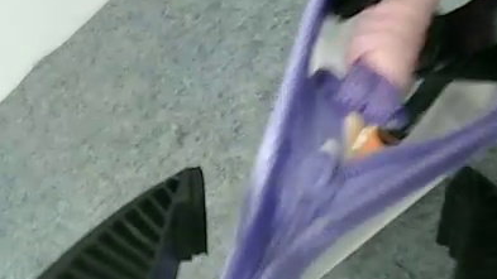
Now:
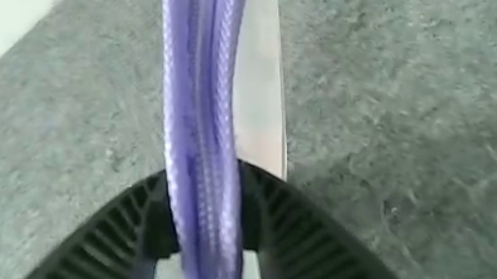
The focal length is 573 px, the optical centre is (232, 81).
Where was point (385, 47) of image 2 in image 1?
hidden
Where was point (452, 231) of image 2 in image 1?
out of view
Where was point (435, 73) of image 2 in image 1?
hidden
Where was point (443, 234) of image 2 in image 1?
hidden
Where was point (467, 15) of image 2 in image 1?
out of view
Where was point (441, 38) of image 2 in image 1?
hidden
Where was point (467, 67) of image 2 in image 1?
out of view
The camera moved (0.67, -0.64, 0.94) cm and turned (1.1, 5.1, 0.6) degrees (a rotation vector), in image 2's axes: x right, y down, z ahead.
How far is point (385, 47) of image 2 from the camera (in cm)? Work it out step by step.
Match in image 1: hidden, so can't triangulate
Depth ≈ 29.7 cm
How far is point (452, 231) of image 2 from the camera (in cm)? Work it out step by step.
Match in image 1: out of view, so can't triangulate
Depth ≈ 25.3 cm
